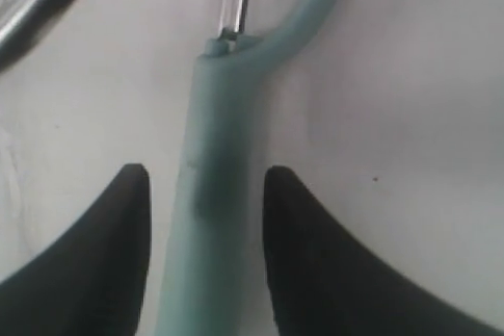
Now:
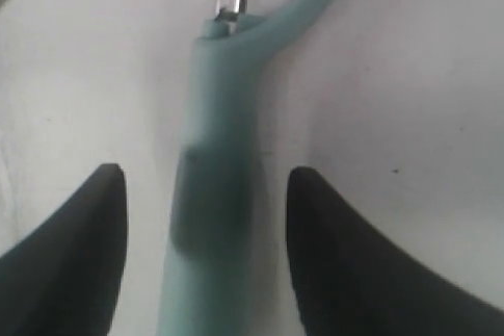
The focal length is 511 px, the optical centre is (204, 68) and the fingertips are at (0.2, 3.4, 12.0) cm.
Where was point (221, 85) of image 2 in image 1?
[223, 100]
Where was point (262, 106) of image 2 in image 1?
[259, 118]
